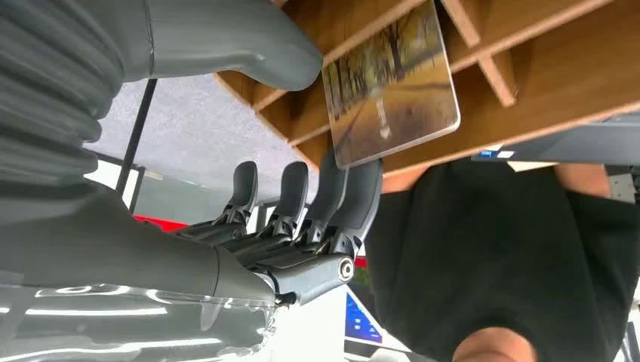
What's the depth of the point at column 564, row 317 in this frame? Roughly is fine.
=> 42 centimeters
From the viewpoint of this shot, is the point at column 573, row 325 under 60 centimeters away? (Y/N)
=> Y
